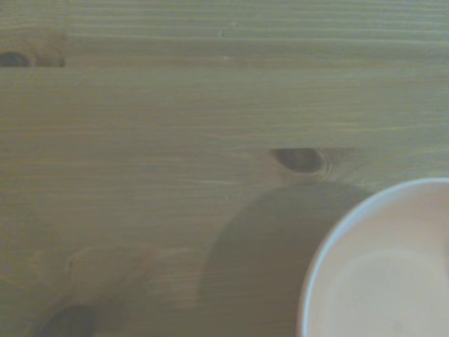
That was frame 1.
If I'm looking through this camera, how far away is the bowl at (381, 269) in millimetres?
222 mm.

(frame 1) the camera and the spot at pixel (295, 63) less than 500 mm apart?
Yes.

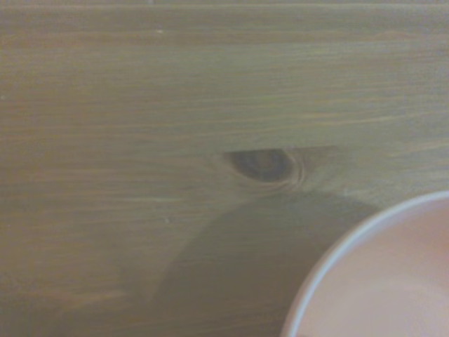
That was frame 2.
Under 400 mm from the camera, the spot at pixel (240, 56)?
Yes.

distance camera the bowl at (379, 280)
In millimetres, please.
165 mm.

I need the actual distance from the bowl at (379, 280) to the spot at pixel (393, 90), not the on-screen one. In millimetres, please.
85 mm.

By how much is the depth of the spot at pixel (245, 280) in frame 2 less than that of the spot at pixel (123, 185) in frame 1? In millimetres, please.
54 mm.

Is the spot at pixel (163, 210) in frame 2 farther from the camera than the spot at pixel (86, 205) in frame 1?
No.

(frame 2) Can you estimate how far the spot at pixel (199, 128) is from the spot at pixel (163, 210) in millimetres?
37 mm.

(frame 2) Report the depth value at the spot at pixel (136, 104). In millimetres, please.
177 mm.

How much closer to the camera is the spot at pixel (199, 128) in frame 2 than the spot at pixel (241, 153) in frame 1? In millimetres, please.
55 mm.

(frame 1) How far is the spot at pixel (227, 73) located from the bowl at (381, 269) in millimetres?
134 mm.

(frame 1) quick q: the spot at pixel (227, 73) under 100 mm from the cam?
No.

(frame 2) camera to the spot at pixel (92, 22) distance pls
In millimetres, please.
181 mm.

